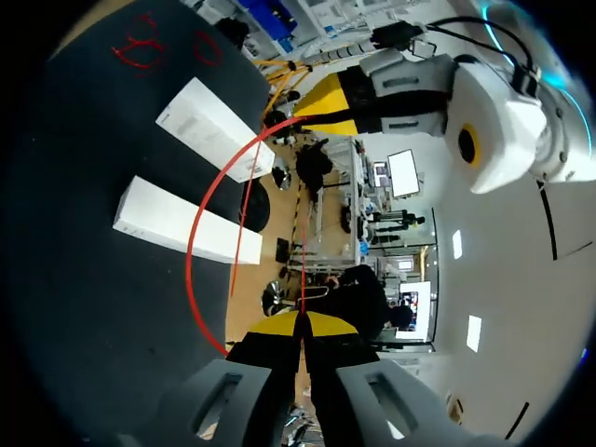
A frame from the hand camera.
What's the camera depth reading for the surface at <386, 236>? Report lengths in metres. ~4.72 meters
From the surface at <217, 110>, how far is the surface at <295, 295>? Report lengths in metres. ~2.10 meters
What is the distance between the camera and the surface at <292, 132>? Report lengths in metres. ~2.28 meters
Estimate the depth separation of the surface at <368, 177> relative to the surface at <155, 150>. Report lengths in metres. ~2.00 meters
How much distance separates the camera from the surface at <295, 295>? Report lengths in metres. ~2.15 meters
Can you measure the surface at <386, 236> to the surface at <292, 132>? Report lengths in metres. ~3.62 meters
